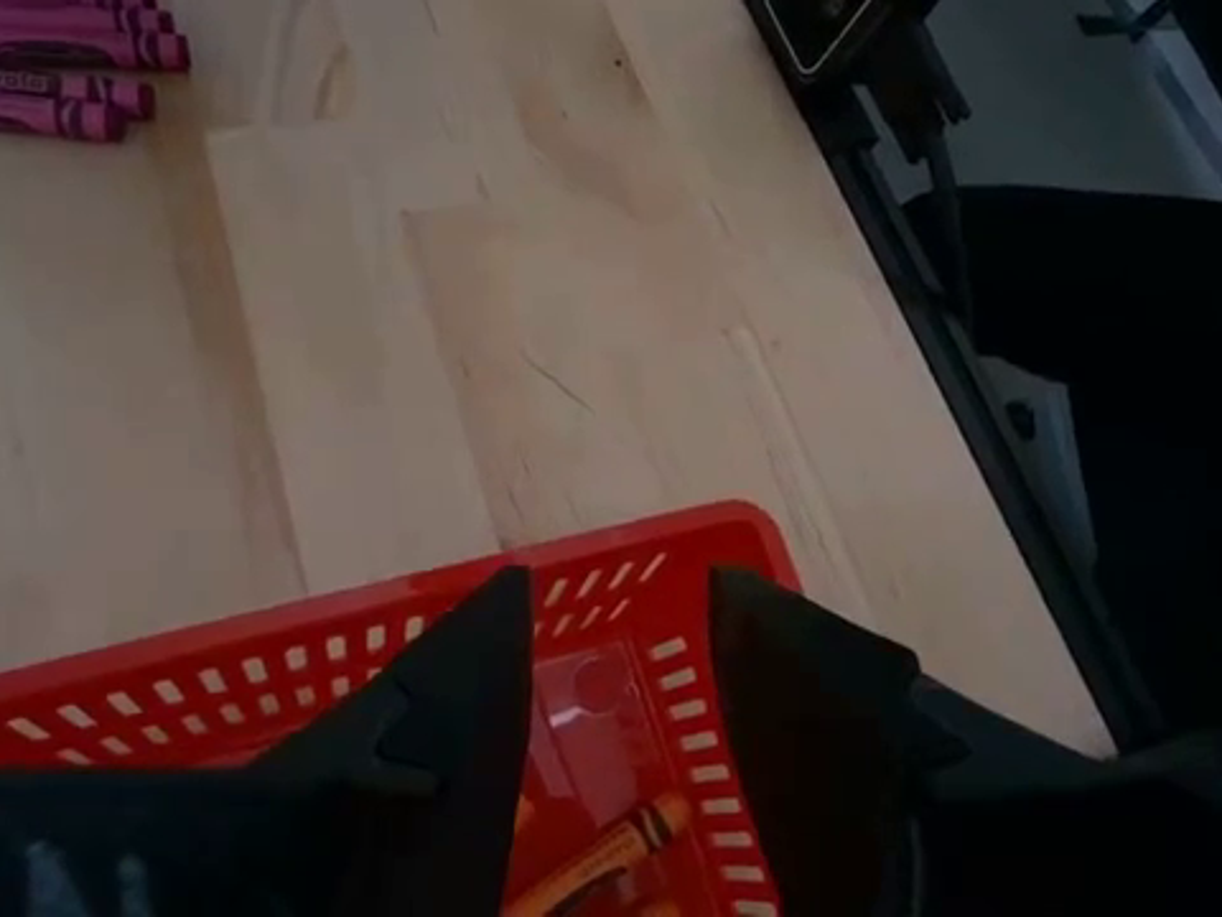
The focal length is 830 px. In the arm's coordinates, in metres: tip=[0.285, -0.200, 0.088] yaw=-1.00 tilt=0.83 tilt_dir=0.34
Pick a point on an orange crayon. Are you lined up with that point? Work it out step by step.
Orange crayon: pixel (660, 818)
Spot straight below the gripper: (508, 721)
Offset right in the picture: about 0.035 m
Offset up in the picture: about -0.021 m
Picture right, in the arm's axes = (cos(yaw), sin(yaw)) = (cos(-1.00), sin(-1.00)) = (0.540, -0.841)
Picture up, in the arm's axes = (-sin(yaw), cos(yaw)) = (0.841, 0.540)
Move = offset right * picture right + offset up * picture up = 0.035 * (0.540, -0.841) + (-0.021) * (0.841, 0.540) = (0.001, -0.041) m
New position = tip + move = (0.285, -0.200) + (0.001, -0.041) = (0.286, -0.241) m
Distance to move = sqrt(0.001^2 + (-0.041)^2) = 0.041 m
Lined up (within 0.02 m)? 0.041 >= 0.02, so no
